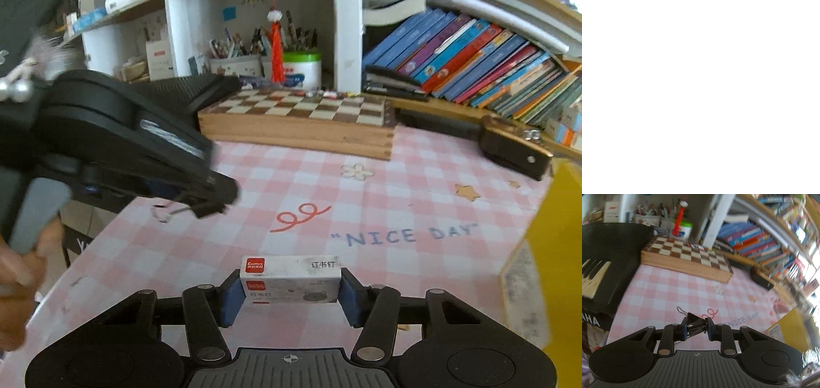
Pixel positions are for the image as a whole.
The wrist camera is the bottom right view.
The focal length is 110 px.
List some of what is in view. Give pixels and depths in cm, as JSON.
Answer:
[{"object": "black keyboard", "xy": [607, 258], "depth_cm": 22.2}, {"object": "black binder clip", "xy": [695, 322], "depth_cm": 12.7}, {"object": "pink checked mat", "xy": [665, 295], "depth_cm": 24.9}]

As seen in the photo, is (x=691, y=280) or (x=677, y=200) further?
(x=677, y=200)

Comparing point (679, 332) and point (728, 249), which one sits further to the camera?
point (728, 249)

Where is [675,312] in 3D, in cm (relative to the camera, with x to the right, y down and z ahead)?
(-4.5, 3.9, 22.9)

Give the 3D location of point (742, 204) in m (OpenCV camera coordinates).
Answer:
(0.231, -0.444, 0.389)

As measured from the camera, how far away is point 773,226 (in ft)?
1.46

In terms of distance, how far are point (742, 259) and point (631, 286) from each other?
484 millimetres

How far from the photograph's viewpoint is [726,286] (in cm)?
35.2

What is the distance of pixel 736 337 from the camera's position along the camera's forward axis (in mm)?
92

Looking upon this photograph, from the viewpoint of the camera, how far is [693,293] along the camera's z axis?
281 millimetres

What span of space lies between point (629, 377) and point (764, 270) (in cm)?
57.1

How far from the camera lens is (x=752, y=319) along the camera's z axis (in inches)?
11.39

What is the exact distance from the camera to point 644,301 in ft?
0.72

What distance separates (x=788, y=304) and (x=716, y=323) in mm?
517

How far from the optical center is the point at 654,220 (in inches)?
17.14

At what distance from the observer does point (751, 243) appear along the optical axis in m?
0.48

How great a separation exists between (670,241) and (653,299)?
223 mm

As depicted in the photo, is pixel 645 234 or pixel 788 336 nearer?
pixel 788 336
